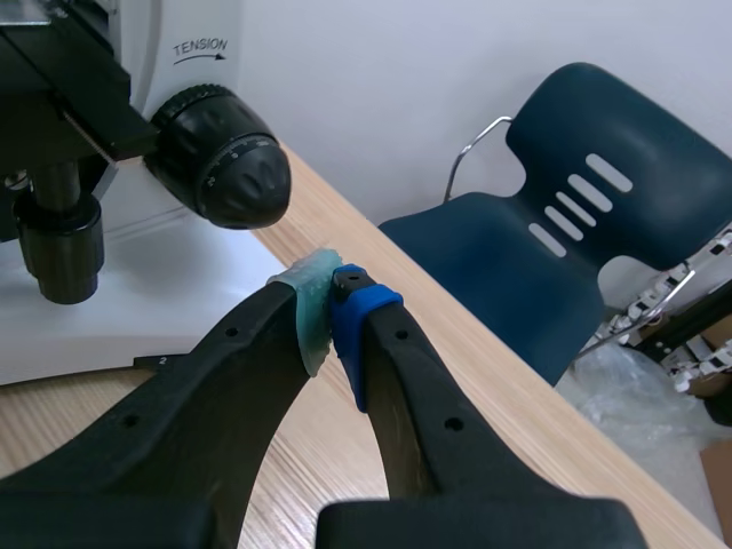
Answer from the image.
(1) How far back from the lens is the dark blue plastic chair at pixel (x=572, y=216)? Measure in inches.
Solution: 40 inches.
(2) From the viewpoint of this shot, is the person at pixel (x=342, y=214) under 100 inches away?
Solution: The camera can't see the person from here.
